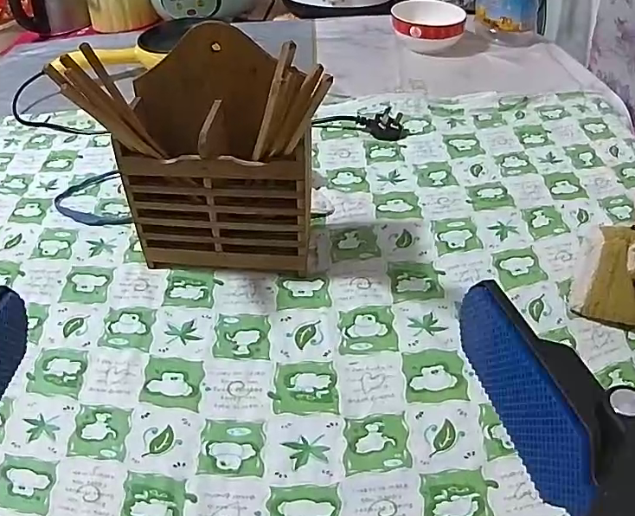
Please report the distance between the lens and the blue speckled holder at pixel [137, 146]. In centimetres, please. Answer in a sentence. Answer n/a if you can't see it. n/a
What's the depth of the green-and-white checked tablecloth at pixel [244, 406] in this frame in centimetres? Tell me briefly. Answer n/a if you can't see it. Roughly 35.9cm.
